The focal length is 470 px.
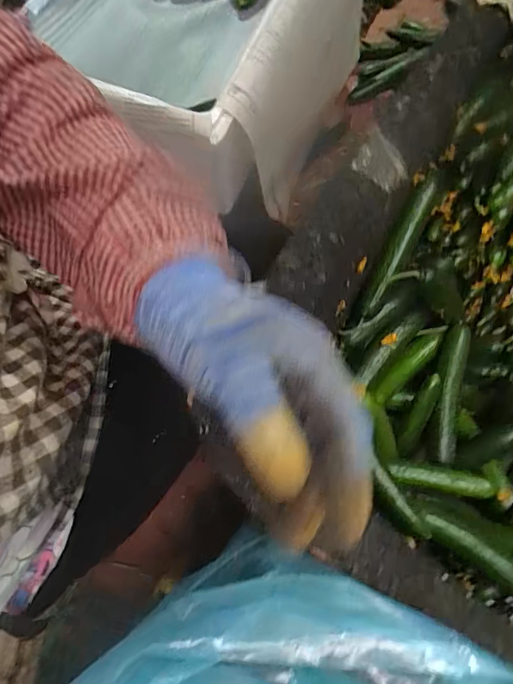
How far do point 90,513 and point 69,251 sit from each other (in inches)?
12.50

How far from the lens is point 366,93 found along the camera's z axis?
937 millimetres

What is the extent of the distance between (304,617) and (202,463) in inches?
21.62

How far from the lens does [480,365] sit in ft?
2.19

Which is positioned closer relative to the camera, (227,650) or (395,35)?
(227,650)

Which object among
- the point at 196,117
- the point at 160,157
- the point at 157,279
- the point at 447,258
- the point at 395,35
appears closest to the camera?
the point at 157,279

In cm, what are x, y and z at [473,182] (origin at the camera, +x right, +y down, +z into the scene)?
(25.5, -18.7, 54.9)

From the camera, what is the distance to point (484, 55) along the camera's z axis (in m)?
0.46

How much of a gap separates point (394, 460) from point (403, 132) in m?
0.41

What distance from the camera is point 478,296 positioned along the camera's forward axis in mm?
652

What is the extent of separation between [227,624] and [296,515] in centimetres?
9.3

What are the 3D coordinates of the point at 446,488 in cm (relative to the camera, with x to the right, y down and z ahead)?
(23.2, 17.9, 57.0)

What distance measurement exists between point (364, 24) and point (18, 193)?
78.0cm

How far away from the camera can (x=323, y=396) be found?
0.20 m

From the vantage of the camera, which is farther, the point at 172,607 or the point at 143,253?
the point at 172,607

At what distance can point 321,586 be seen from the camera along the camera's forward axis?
0.26 meters

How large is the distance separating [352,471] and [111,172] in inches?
7.59

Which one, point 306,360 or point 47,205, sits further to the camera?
point 47,205

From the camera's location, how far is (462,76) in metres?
0.48

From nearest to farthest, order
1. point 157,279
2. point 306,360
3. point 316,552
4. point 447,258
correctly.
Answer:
point 306,360
point 157,279
point 316,552
point 447,258

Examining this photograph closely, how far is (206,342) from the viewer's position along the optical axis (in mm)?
200

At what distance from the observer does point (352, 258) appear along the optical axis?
0.36 metres

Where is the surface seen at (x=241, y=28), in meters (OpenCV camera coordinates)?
(-0.017, -0.347, 0.517)
